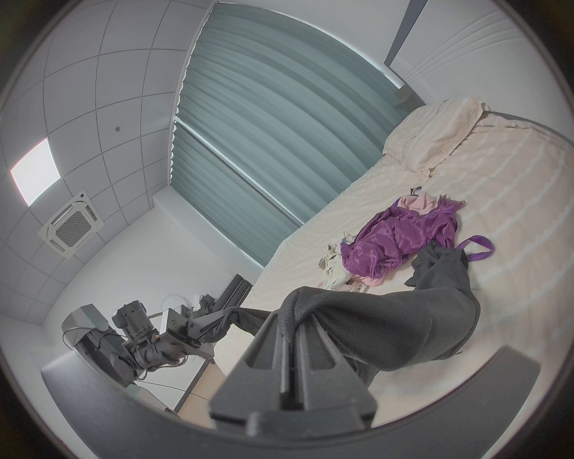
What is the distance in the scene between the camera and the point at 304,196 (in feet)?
6.00

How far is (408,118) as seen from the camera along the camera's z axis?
0.68m

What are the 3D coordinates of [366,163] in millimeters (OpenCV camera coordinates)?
(779, -641, 1327)

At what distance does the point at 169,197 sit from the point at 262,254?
7.577ft

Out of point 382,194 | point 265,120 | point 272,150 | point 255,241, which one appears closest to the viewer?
point 382,194

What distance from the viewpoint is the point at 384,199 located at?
601 millimetres

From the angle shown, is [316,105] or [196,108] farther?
[196,108]

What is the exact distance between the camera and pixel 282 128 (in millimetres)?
1426

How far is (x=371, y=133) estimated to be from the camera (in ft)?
3.76

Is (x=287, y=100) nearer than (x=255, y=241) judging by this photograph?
Yes

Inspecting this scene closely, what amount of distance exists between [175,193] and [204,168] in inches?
51.44

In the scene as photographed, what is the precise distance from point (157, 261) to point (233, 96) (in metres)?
2.94

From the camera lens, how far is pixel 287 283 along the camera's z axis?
88.5cm

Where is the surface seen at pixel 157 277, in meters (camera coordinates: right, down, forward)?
(-2.331, 0.853, 2.236)

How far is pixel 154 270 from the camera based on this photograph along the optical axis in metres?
2.25

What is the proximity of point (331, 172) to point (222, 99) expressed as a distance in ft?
5.05

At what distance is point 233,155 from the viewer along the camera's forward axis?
183.3cm

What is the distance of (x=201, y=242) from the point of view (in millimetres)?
2747

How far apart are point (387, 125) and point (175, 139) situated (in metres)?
2.95

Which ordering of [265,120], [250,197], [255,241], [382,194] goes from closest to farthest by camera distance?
[382,194] < [265,120] < [250,197] < [255,241]

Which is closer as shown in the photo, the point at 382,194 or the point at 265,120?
the point at 382,194

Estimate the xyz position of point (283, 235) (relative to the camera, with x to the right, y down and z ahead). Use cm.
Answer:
(-3.9, 7.7, 235.3)

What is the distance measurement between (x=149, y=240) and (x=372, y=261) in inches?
140.32
